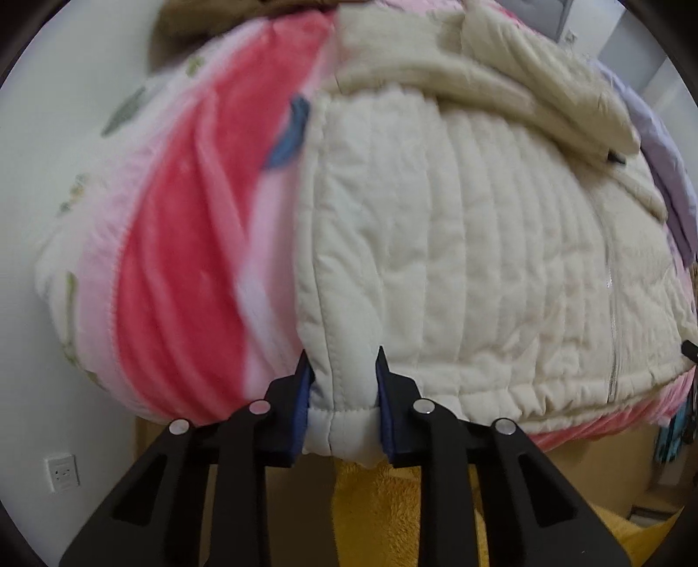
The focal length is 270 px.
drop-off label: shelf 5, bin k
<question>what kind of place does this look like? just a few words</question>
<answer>indoors, probably a home</answer>
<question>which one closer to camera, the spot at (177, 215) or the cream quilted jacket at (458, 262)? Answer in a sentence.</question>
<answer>The nearer to the camera, of the spot at (177, 215) and the cream quilted jacket at (458, 262), is the cream quilted jacket at (458, 262).</answer>
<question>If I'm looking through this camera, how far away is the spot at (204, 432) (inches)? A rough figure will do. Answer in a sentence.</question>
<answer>The z-distance from the camera to the spot at (204, 432) is 3 inches.</answer>
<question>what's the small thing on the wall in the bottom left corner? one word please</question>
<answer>outlet</answer>
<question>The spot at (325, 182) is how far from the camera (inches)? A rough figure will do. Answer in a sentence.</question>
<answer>In this image, the depth of the spot at (325, 182) is roughly 5 inches.</answer>
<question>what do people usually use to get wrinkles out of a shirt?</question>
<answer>an iron or a steamer</answer>
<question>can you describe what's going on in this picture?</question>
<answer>a black two-fingered gripper is at the edge of a cream quilted garment that's laid out flat. under it there's bunched-up fabric in pink, red and white, with something fuzzy and yellow hanging lower down. a pale wall with an outlet is on the left.</answer>
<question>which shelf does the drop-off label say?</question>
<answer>it says shelf 5.</answer>
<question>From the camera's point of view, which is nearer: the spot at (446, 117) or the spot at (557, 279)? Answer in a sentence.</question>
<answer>Between the spot at (446, 117) and the spot at (557, 279), the one closer to the camera is the spot at (557, 279).</answer>
